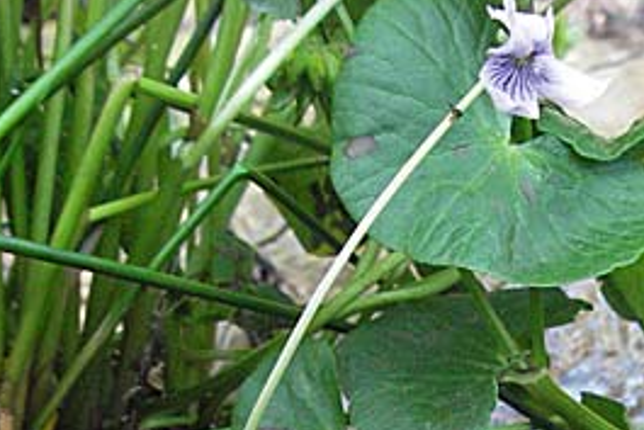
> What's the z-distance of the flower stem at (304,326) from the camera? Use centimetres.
34.3 centimetres.
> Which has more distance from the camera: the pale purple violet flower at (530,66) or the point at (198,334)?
The point at (198,334).
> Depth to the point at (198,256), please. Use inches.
17.0 inches.
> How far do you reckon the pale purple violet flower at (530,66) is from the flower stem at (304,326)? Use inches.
1.9 inches.
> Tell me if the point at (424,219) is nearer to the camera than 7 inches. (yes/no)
No.
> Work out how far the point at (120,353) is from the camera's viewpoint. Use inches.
16.9 inches.
